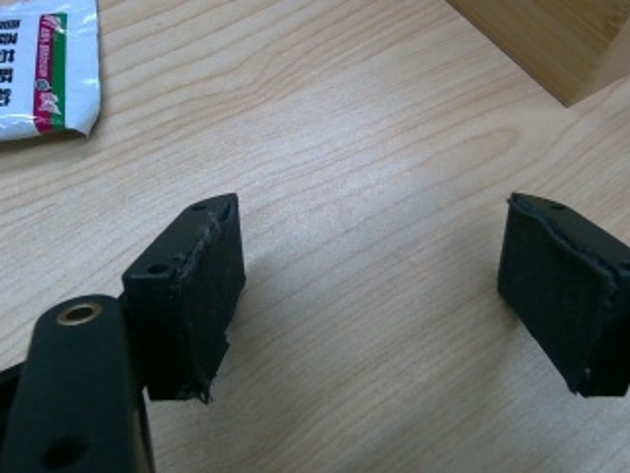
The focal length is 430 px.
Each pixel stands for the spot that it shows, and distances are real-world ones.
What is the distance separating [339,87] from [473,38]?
0.050 m

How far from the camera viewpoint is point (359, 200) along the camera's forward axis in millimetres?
113

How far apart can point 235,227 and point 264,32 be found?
3.33 inches

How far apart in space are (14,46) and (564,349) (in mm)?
161

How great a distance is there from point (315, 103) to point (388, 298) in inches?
2.51

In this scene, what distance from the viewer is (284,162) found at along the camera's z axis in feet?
0.392

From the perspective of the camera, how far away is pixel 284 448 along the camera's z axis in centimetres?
8.8

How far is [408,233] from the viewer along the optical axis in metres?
0.108

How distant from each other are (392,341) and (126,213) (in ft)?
0.248

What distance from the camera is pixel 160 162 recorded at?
0.121m

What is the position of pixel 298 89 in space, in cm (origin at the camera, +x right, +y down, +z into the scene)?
(-0.5, -4.5, 13.1)

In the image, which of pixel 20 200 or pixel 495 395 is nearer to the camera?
pixel 495 395

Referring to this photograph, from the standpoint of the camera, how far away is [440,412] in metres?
0.089

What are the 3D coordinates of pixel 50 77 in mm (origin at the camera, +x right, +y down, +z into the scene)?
(-76, -46, 126)

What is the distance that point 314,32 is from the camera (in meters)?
0.142

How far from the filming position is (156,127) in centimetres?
12.7

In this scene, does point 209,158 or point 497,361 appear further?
point 209,158

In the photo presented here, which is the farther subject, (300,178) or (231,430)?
(300,178)

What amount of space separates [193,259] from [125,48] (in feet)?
0.348

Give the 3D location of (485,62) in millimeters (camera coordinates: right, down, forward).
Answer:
(55, -56, 133)

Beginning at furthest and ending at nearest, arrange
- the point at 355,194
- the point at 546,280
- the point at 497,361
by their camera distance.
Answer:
the point at 355,194 > the point at 497,361 > the point at 546,280

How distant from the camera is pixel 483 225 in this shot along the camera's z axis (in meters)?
0.108

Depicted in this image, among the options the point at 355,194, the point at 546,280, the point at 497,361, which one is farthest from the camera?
the point at 355,194
